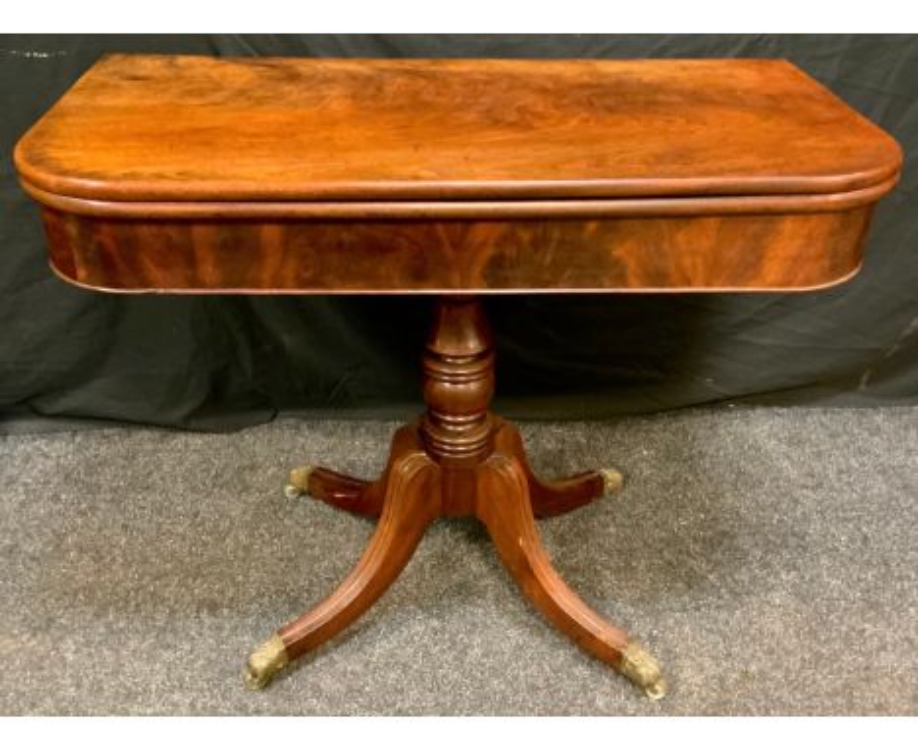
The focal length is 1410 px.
From the brass cap on leg located at (265, 662) to the reeded column located at (458, 383) it is 0.40 m.
The real width of the brass cap on leg located at (265, 662) is roughly 0.04 m.
In reality, the reeded column is 0.08 m wide.
